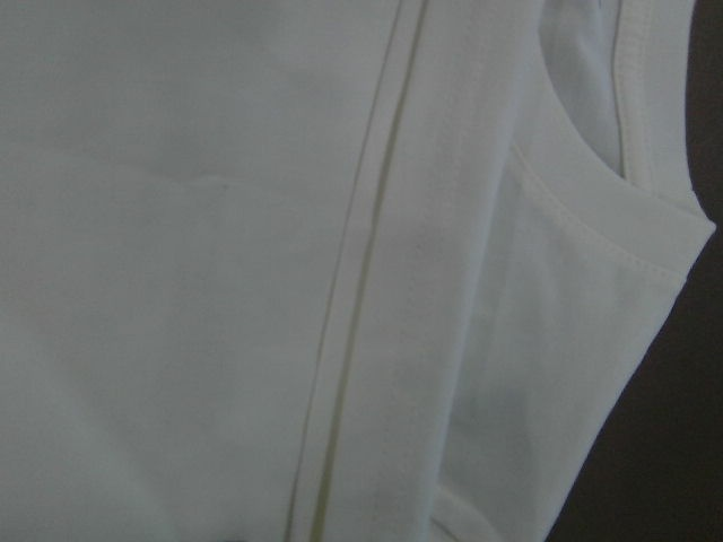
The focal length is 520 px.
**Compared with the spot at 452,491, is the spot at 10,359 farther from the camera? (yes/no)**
no

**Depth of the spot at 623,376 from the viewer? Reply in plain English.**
About 17.3 centimetres.

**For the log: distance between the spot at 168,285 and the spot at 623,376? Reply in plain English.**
Straight line: 14.6 centimetres.

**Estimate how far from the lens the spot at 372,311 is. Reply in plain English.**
15.4 centimetres, roughly.

